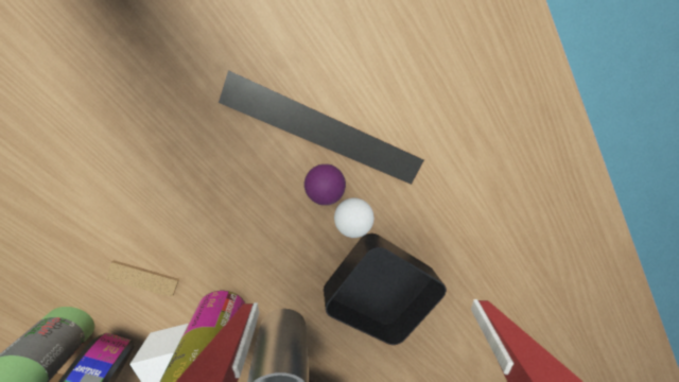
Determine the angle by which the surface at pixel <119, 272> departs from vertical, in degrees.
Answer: Approximately 90°.
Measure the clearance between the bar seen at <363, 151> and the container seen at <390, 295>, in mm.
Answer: Approximately 67 millimeters.
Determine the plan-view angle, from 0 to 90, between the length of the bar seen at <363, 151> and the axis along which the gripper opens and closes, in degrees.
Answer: Approximately 25°.
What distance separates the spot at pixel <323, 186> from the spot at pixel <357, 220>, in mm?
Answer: Approximately 47 millimeters.
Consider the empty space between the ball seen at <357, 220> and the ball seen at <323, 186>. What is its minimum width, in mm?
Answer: Approximately 7 millimeters.
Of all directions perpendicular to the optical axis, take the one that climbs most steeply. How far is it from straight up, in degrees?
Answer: Approximately 70°.
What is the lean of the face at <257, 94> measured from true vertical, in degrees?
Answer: Approximately 90°.
